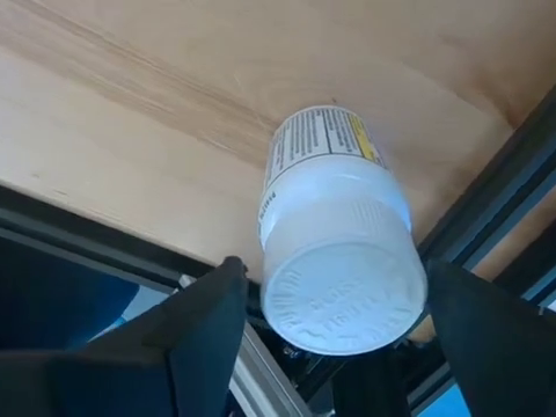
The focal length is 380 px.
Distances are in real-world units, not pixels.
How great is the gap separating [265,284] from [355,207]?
0.03 meters

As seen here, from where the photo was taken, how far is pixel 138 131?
16.4 cm

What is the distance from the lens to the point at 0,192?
0.595 feet

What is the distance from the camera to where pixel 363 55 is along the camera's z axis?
0.467ft

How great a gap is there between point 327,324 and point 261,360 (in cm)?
10.1

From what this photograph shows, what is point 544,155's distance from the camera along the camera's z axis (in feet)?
0.46

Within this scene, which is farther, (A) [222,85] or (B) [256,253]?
(B) [256,253]

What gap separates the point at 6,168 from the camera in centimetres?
17.7

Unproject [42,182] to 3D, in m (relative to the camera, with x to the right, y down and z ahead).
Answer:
(-0.107, -0.012, 0.180)

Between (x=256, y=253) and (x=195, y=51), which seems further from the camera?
(x=256, y=253)

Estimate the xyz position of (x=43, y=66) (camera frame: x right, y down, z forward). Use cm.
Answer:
(-9.0, -5.5, 15.2)

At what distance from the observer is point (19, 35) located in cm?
14.6

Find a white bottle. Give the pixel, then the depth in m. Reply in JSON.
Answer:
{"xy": [336, 242], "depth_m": 0.083}

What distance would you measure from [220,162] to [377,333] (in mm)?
105

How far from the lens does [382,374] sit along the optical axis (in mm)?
193

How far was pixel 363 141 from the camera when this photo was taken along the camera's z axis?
0.12 meters

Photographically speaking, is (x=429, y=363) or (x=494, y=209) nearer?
(x=494, y=209)

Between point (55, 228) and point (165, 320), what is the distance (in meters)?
0.15
